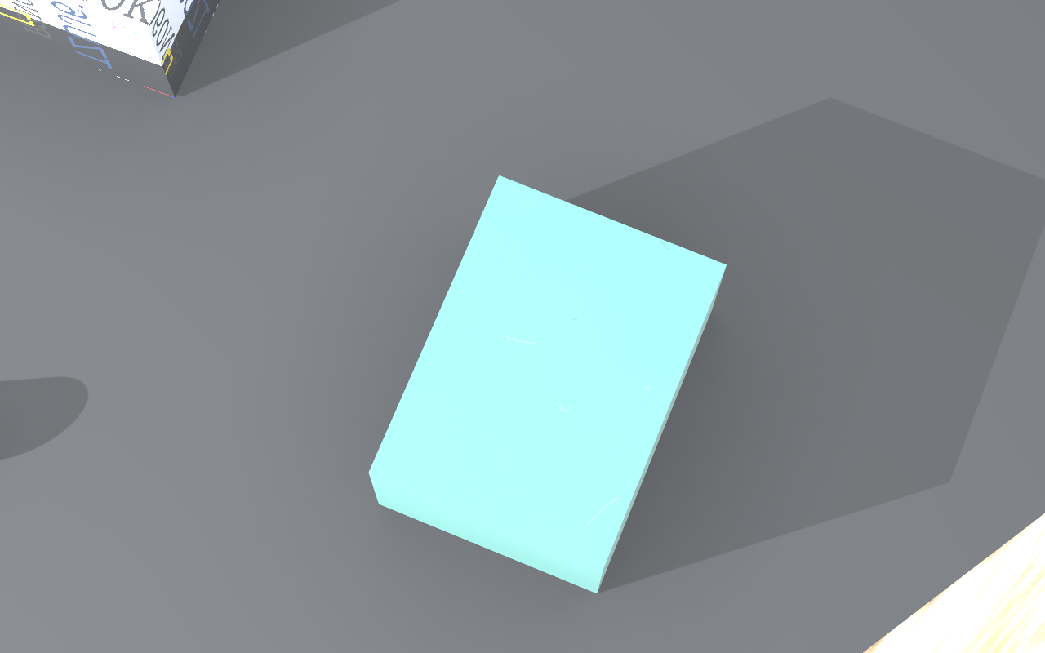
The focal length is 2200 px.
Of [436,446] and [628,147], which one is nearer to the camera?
[436,446]

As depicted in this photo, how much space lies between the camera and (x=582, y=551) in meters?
0.415

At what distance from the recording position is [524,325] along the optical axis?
16.81 inches

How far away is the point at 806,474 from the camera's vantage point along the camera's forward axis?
1.487 ft

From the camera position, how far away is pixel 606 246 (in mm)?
431

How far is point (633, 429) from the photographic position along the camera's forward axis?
422mm

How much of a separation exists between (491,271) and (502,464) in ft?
0.127

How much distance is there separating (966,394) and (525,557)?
9.9cm

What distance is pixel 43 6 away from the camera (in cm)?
44.8

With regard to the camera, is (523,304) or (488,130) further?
(488,130)

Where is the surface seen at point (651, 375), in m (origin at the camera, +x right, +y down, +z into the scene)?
(0.025, 0.009, 0.424)

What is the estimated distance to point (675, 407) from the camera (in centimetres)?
45.7

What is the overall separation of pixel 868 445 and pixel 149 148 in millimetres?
165

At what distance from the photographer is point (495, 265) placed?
0.430 meters

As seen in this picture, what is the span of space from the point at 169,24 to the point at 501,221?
8.2 cm

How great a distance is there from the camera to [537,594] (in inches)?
17.58

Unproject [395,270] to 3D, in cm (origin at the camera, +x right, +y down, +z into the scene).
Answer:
(-2.7, -1.2, 46.4)

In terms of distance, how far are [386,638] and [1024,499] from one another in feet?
0.440

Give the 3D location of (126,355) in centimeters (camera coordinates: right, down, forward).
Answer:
(-8.3, 0.6, 45.9)
